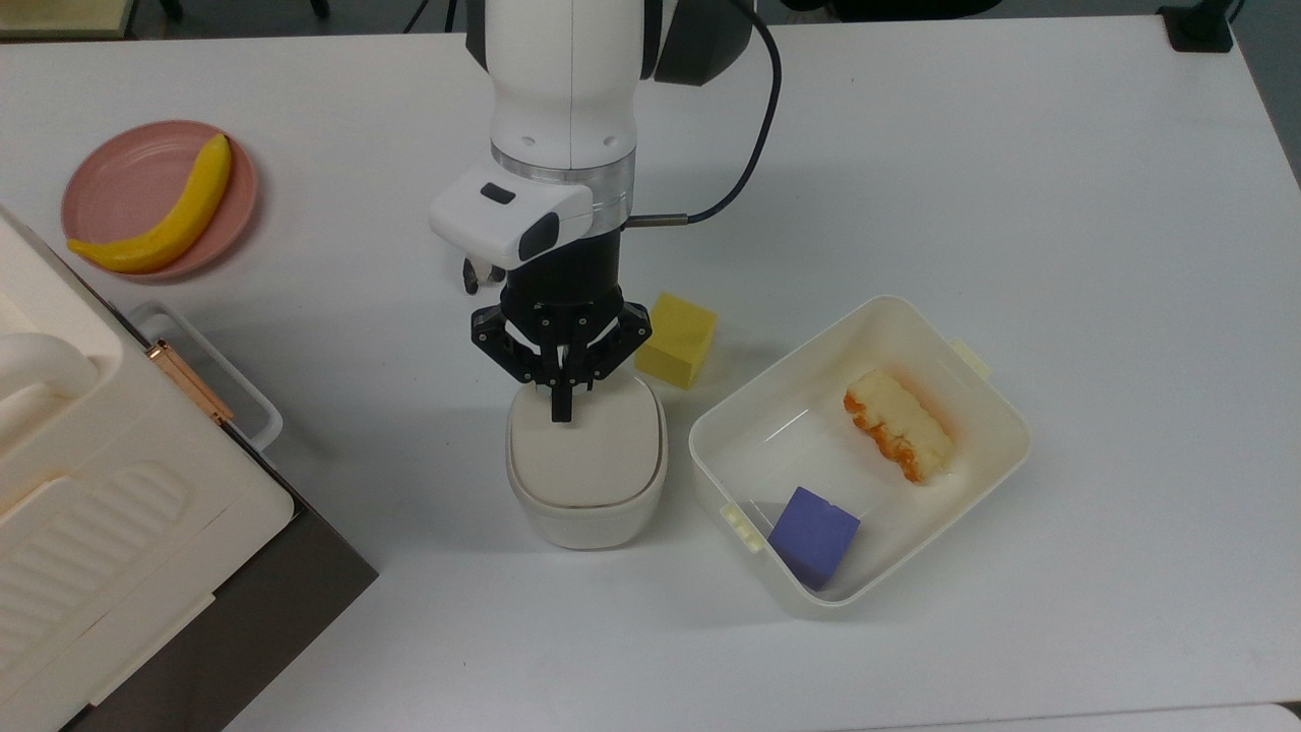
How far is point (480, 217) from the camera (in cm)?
50.6
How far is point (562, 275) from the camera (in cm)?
56.6
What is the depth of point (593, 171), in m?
0.516
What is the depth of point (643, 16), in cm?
49.0
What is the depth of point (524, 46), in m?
0.470
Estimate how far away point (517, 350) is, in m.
0.657
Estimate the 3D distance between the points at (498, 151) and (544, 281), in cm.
8.6
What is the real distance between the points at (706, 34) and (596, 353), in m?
0.235
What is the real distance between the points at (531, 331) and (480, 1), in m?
0.214
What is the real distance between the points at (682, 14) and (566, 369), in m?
0.251
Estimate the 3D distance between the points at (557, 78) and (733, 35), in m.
0.147
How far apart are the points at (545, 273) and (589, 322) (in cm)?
6.2
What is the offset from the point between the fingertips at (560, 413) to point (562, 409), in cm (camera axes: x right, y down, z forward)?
0.2, -0.4, -0.8
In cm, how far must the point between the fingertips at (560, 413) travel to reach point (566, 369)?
5.6
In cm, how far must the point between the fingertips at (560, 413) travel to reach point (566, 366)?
5.8
